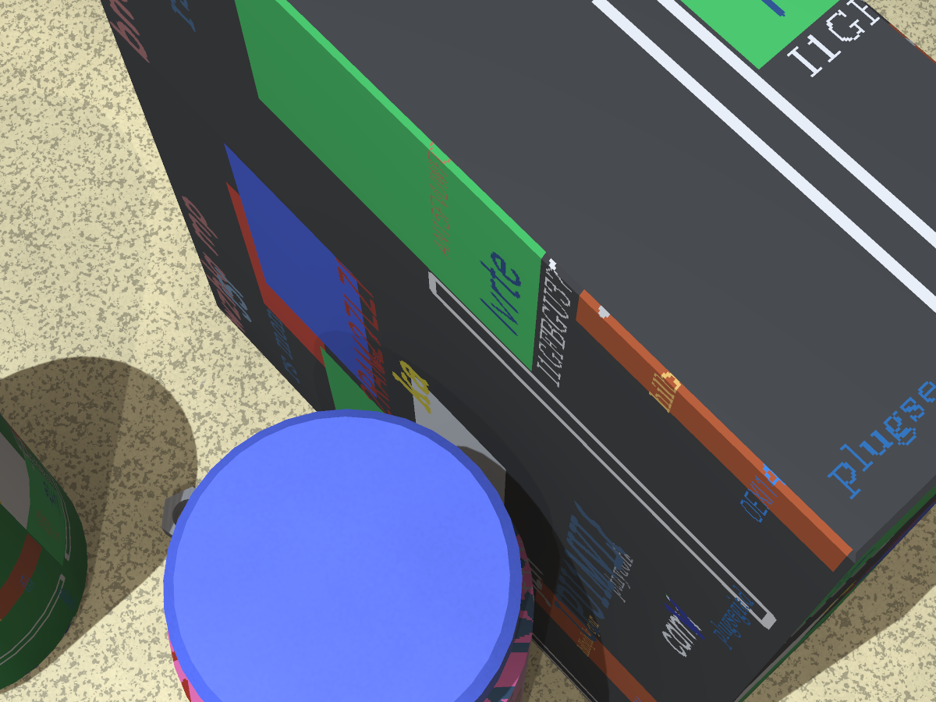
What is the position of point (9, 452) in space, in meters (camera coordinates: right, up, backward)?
(-0.096, -0.021, -0.350)

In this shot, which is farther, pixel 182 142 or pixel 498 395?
pixel 182 142

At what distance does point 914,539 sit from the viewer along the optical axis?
0.423 meters

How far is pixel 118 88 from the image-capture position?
47.0cm

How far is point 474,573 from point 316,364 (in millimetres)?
129

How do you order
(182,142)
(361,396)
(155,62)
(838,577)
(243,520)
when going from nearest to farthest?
1. (838,577)
2. (243,520)
3. (155,62)
4. (182,142)
5. (361,396)

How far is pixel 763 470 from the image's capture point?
200 millimetres

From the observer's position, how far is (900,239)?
21.0 cm

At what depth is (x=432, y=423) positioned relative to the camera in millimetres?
329

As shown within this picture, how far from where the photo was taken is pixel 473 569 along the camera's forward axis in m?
0.268

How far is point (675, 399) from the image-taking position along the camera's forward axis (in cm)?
20.6

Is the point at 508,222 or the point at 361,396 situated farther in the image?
the point at 361,396

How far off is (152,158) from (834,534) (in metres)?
0.305

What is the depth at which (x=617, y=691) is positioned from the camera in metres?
0.369

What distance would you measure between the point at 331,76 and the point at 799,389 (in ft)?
0.250

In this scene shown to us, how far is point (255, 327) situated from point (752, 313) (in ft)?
0.756

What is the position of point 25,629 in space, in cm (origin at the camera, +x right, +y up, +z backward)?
(-10.1, -6.4, -38.3)

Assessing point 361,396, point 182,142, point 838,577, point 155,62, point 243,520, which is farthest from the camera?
point 361,396

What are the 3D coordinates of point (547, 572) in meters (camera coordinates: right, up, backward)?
(0.016, -0.045, -0.340)

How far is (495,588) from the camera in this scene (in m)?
0.267

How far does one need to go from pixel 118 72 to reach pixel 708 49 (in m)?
0.286

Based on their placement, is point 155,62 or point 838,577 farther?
point 155,62
